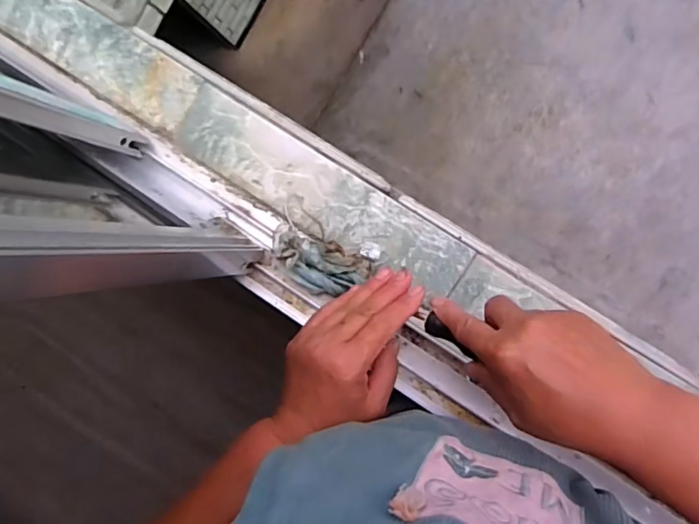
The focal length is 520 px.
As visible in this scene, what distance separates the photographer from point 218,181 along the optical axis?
498mm

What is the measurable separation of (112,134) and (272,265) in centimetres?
18.0

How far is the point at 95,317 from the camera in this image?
4.643ft

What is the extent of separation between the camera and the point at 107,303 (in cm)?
138.5

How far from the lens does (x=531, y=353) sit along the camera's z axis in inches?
12.28

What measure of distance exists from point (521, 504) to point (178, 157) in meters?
0.414

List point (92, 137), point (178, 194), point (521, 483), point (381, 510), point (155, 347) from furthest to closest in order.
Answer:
point (155, 347), point (178, 194), point (92, 137), point (521, 483), point (381, 510)

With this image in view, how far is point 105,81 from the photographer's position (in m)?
0.516

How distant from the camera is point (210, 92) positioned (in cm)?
49.5

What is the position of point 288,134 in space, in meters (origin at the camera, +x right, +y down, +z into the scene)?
(-0.055, -0.118, 0.481)

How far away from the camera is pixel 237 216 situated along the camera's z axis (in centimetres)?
49.2

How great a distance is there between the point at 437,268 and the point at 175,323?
3.481 feet

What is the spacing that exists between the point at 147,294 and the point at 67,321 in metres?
0.279

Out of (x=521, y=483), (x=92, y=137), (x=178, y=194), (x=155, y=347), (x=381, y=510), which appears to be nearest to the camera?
(x=381, y=510)

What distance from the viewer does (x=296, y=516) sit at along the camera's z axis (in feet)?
0.866

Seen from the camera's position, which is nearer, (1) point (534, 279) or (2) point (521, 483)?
(2) point (521, 483)

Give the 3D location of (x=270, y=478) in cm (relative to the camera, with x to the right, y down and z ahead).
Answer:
(-4.4, 12.1, 29.3)

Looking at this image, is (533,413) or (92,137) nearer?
(533,413)

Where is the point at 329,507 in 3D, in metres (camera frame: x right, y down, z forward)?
(-0.010, 0.127, 0.270)

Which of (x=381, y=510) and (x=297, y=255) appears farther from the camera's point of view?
(x=297, y=255)

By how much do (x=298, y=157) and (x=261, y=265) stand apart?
10.4cm

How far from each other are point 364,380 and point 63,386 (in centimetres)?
142.8

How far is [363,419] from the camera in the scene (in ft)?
1.268
